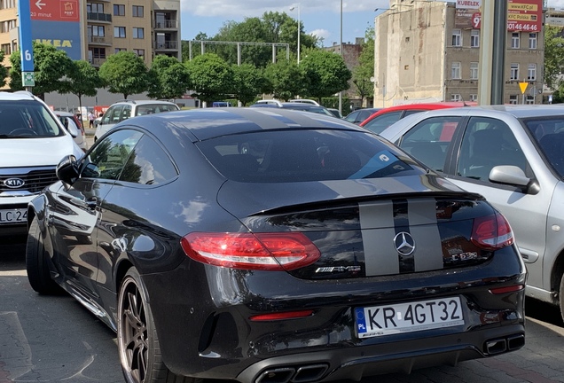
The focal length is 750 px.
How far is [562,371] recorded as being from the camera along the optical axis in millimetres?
4496

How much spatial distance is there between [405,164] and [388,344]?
4.27 feet

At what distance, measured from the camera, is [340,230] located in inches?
134

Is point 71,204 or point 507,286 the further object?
point 71,204

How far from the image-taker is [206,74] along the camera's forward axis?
2662 inches

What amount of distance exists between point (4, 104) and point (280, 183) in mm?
7118

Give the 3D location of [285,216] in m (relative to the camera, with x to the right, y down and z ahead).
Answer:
(0.01, 0.11, 3.41)

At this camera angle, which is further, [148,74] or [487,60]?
[148,74]

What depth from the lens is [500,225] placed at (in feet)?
12.5

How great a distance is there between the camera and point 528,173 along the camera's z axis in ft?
18.2

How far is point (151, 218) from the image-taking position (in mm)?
3971

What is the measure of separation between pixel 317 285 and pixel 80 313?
3253 mm

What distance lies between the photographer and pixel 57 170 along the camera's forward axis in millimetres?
5770

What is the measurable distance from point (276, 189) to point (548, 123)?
3193mm

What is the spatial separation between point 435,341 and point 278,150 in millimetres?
1400

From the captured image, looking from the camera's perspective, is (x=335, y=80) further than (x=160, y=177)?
Yes

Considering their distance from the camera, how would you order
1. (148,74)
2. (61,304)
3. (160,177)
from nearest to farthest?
(160,177)
(61,304)
(148,74)

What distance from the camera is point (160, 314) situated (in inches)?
146

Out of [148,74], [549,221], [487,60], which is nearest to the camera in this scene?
[549,221]

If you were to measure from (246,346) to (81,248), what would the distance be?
223cm

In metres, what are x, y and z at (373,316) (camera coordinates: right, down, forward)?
(0.41, 0.56, 3.36)

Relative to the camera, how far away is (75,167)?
5773 mm

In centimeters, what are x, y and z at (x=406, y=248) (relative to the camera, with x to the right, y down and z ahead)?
(57, 26, 346)
